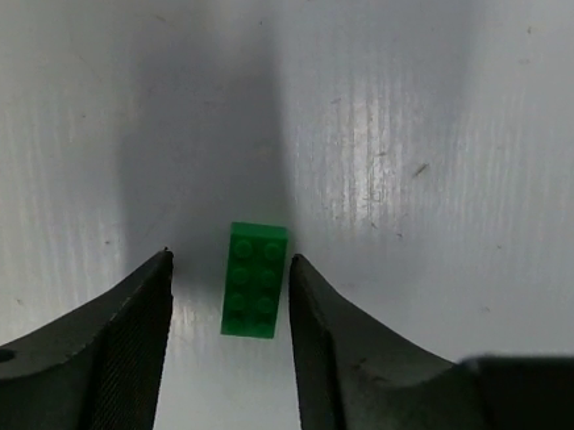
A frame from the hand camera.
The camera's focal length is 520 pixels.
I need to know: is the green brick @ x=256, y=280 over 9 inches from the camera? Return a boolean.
False
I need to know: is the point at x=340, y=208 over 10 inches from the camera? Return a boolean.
False
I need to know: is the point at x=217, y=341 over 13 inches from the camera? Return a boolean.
False
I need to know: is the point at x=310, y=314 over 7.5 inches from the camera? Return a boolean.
False
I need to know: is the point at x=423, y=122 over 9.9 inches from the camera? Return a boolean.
False
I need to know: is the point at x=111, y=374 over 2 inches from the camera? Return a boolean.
True
